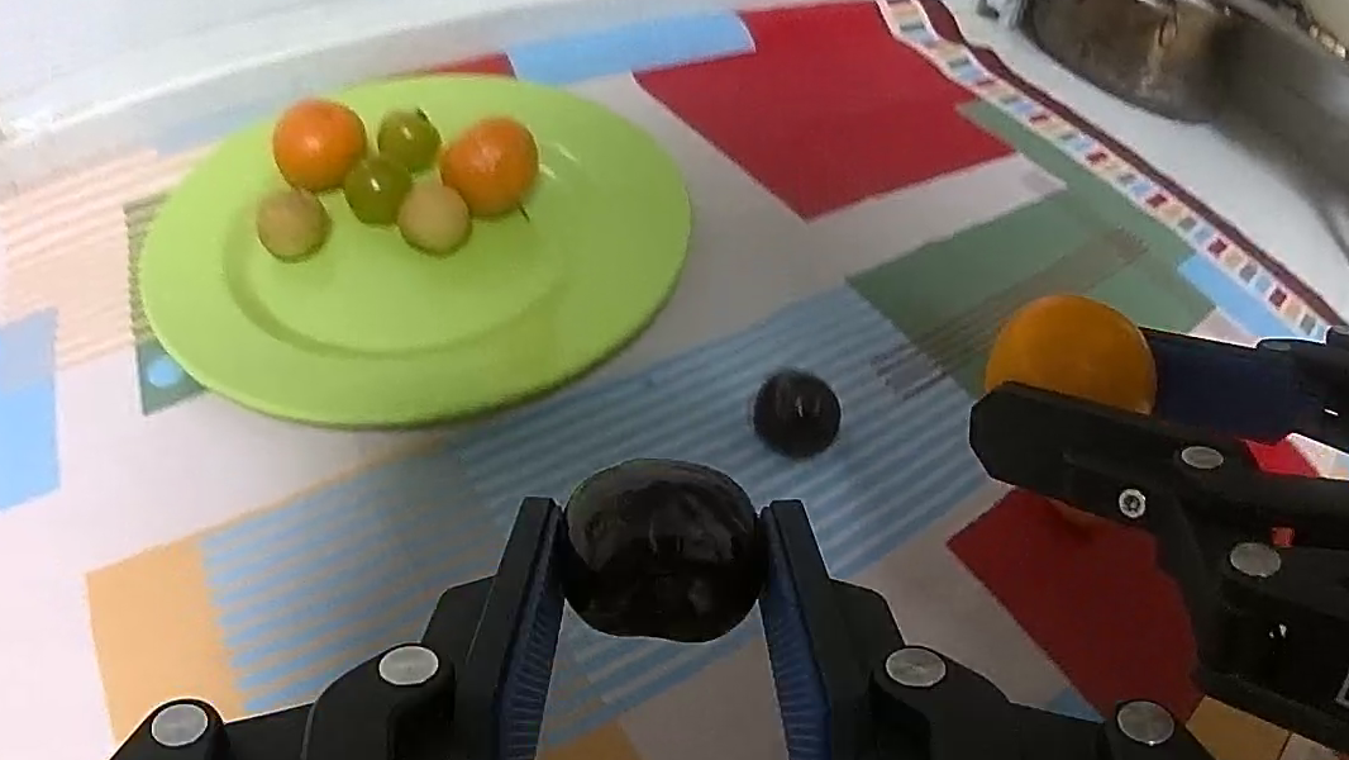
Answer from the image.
the small orange citrus fruit at (490, 164) physical width - 0.036 m.
the green plate at (370, 329) → the steel pot at (1137, 27) length - 0.545 m.
